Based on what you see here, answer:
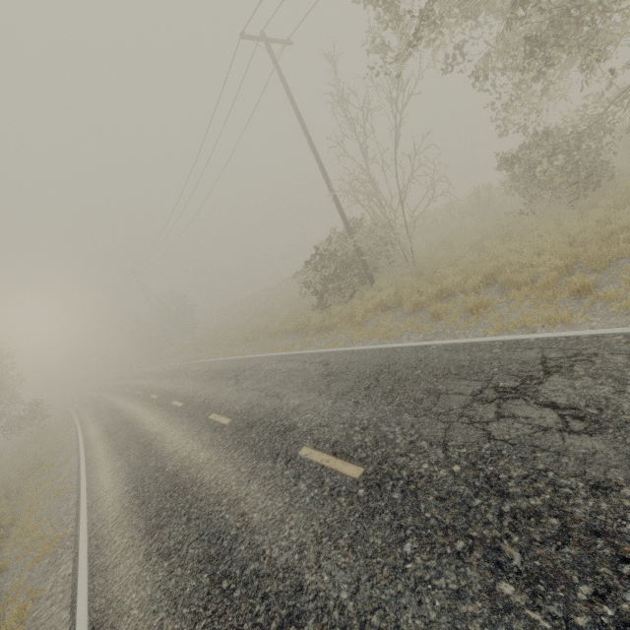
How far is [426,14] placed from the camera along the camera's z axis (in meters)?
6.06

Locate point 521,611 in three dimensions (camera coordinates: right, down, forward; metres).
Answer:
(1.49, 2.15, 2.28)

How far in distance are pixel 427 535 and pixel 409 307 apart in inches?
289

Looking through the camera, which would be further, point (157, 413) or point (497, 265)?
point (157, 413)

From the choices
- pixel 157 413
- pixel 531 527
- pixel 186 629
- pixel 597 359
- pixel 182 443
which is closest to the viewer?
pixel 531 527

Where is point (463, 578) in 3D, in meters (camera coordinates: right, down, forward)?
(1.24, 2.21, 2.64)

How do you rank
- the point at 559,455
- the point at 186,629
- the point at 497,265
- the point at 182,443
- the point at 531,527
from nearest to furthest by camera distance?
1. the point at 531,527
2. the point at 559,455
3. the point at 186,629
4. the point at 182,443
5. the point at 497,265

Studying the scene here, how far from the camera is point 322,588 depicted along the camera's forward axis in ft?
10.3

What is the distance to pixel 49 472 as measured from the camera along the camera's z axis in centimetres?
1373

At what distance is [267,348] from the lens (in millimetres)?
14664

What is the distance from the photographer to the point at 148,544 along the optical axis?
5.30 m

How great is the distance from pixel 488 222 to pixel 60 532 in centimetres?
1883

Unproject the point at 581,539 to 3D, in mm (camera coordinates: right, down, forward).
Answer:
(2098, 1773, 2482)

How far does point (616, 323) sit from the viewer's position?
488 cm

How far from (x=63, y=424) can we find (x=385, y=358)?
30923 millimetres

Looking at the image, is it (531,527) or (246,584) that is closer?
(531,527)

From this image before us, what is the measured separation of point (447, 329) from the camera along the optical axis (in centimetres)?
765

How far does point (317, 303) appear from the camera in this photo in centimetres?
1602

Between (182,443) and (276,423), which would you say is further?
(182,443)

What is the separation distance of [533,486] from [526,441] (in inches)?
23.7

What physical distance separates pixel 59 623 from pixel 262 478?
3.73m

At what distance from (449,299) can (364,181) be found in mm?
6194
